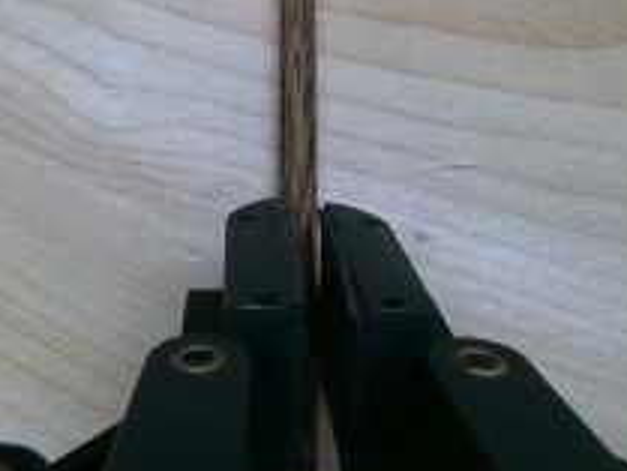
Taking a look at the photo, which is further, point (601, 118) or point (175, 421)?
point (601, 118)

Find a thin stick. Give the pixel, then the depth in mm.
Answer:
(298, 58), 127 mm

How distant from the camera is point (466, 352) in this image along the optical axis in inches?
2.88

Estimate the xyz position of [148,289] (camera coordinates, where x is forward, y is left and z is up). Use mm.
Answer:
(110, 28, -9)

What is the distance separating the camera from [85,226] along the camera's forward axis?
11.1cm

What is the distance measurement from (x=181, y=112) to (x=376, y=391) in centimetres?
6.8

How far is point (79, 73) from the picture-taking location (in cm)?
11.9

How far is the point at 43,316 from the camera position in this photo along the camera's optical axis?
0.347 ft

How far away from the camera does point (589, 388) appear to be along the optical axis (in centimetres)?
11.7

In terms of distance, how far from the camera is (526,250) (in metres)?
0.123

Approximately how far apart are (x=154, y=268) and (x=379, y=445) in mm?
52

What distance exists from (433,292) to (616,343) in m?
0.033

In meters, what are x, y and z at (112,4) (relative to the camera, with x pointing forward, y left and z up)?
(0.125, 0.040, 0.045)

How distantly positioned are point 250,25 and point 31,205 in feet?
0.179

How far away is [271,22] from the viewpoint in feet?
0.422

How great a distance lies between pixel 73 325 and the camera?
10.6cm

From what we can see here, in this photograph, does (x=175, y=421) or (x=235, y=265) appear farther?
(x=235, y=265)
